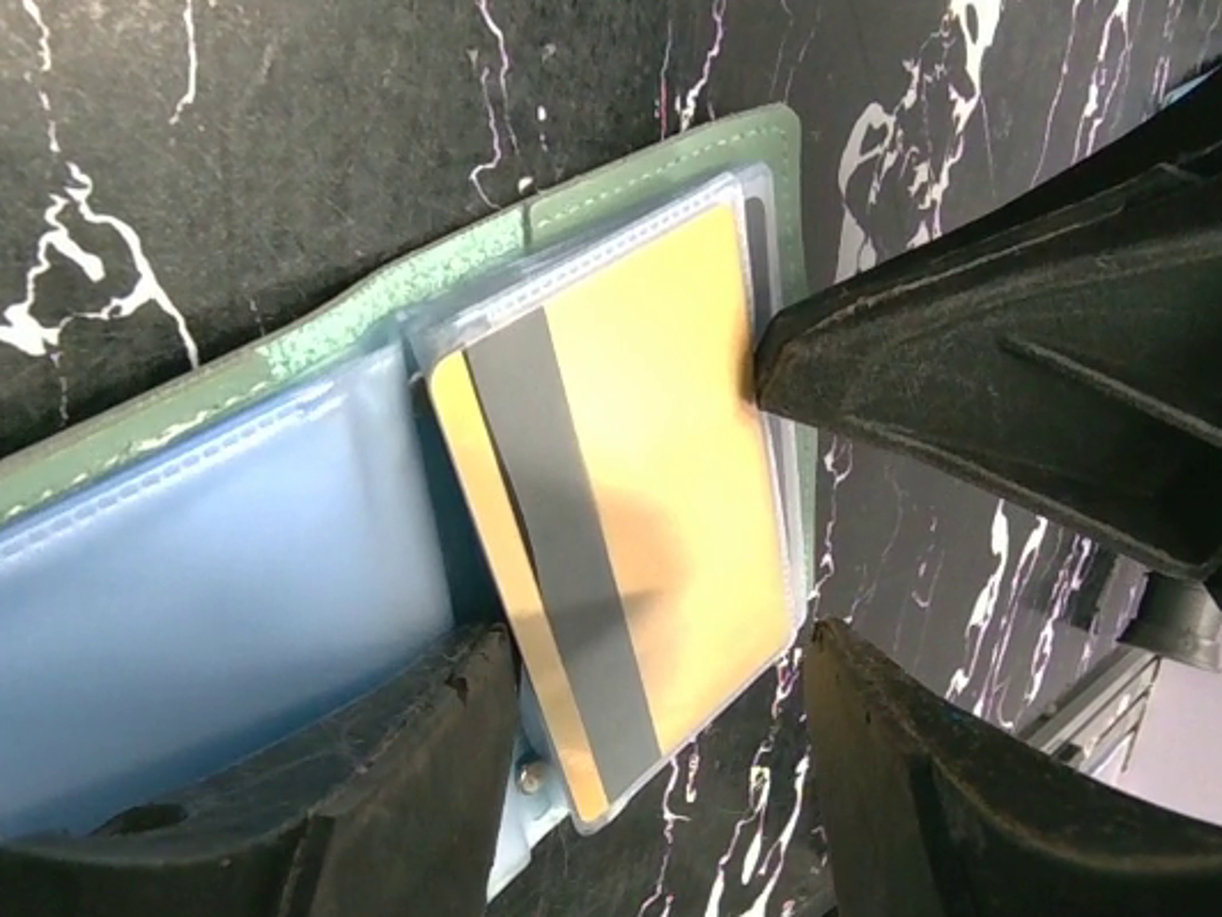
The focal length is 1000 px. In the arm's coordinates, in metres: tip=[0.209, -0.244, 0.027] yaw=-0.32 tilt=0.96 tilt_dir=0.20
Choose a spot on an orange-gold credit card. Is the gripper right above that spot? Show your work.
Orange-gold credit card: at (644, 488)
Spot straight below the gripper: (619, 620)
Error right in the image ≈ 0.006 m
Error up in the image ≈ 0.020 m
Image right, in the arm's axes = (cos(yaw), sin(yaw)) = (cos(-0.32), sin(-0.32)) = (0.949, -0.315)
Image up, in the arm's axes = (-sin(yaw), cos(yaw)) = (0.315, 0.949)
Move = error right × image right + error up × image up = 0.006 × (0.949, -0.315) + 0.020 × (0.315, 0.949) = (0.012, 0.017) m
New position = tip + move = (0.209, -0.244) + (0.012, 0.017) = (0.221, -0.227) m
Distance to move = √(0.012² + 0.017²) = 0.021 m
Lined up (within 0.02 m)? 0.021 ≥ 0.02, so no
